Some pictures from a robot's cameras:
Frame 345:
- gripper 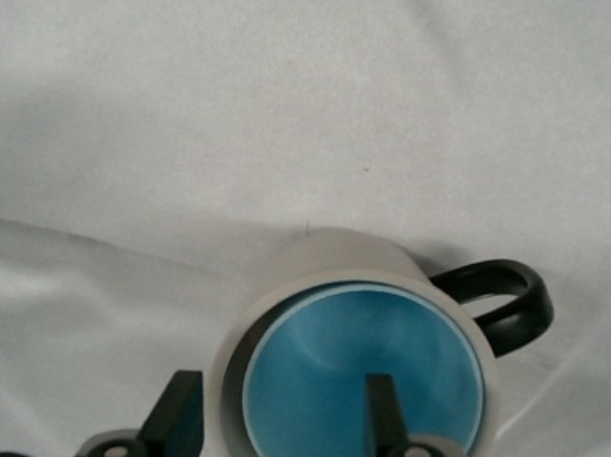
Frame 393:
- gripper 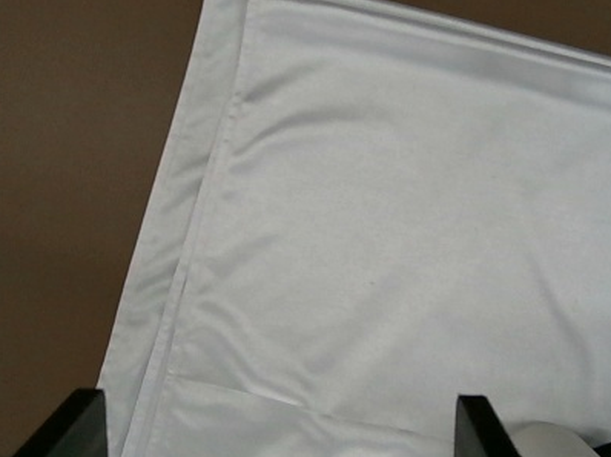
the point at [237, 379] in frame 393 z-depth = 53.8 centimetres
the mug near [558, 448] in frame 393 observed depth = 46.0 centimetres
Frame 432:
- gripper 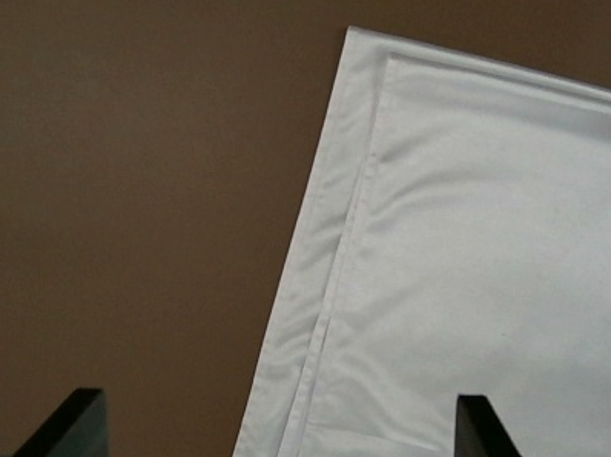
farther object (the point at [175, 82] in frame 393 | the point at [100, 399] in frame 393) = the point at [175, 82] in frame 393
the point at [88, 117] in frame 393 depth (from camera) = 54.9 centimetres
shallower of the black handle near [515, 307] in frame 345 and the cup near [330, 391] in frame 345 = the black handle
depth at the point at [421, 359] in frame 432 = 56.2 centimetres
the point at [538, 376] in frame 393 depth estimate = 51.3 centimetres
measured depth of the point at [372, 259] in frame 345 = 21.8 centimetres
